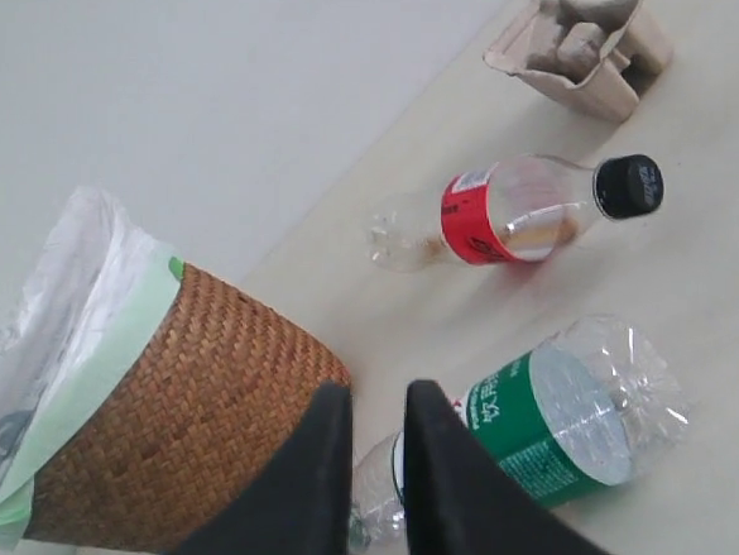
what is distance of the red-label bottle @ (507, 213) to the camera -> 14.1 inches from the camera.
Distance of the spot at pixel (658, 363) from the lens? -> Looks like 10.5 inches.
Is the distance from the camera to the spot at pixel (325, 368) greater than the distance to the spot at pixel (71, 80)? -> No.
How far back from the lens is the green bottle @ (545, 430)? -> Around 10.0 inches.
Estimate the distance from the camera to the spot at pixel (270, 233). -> The depth is 33.9 inches.
